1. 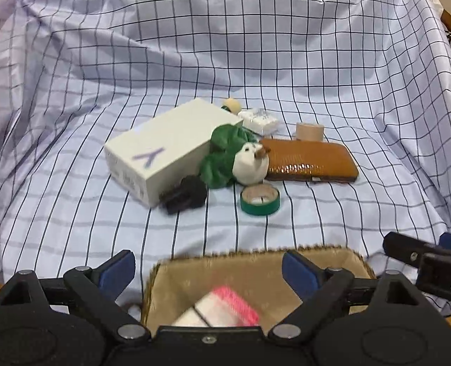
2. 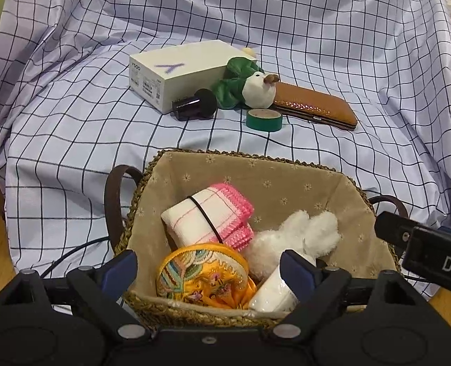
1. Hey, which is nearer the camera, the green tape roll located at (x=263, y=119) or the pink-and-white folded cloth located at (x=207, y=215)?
pink-and-white folded cloth
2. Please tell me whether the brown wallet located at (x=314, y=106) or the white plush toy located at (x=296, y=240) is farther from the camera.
brown wallet
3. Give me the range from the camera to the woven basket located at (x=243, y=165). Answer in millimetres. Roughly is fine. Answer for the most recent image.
291
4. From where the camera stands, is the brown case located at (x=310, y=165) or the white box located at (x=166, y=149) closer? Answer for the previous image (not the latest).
white box
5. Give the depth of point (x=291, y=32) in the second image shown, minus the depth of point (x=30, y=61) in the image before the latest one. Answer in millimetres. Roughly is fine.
187
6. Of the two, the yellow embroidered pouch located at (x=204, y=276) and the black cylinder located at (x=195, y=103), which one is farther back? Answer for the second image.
black cylinder
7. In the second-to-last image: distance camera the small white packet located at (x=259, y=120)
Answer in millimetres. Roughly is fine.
425
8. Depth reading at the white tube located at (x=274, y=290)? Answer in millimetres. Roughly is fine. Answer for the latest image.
191
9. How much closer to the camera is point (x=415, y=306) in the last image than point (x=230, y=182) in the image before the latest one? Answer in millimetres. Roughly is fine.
294
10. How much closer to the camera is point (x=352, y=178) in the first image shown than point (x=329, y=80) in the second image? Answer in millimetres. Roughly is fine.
154
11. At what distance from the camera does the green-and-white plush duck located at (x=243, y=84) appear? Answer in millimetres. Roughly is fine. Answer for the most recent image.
342
